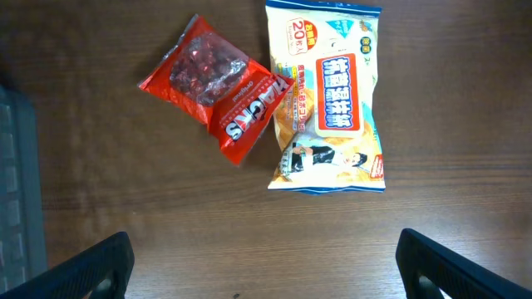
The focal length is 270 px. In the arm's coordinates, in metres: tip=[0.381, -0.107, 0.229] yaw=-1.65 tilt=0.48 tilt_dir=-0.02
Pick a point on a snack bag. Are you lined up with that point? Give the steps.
Snack bag: at (208, 78)
Where the gripper would land: (269, 186)
Offset right in the picture ≈ -0.070 m
Offset up in the picture ≈ 0.117 m
Picture right, in the arm's axes = (cos(yaw), sin(yaw)) = (cos(-1.65), sin(-1.65)) = (-0.079, -0.997)
Picture up, in the arm's axes = (-sin(yaw), cos(yaw)) = (0.997, -0.079)
Move = offset right × picture right + offset up × picture up = -0.070 × (-0.079, -0.997) + 0.117 × (0.997, -0.079) = (0.122, 0.061) m
New position = tip + move = (0.381, -0.107) + (0.122, 0.061) = (0.503, -0.046) m
Length of the move = √(0.122² + 0.061²) = 0.136 m
Lined up (within 0.02 m)? 0.136 ≥ 0.02, so no
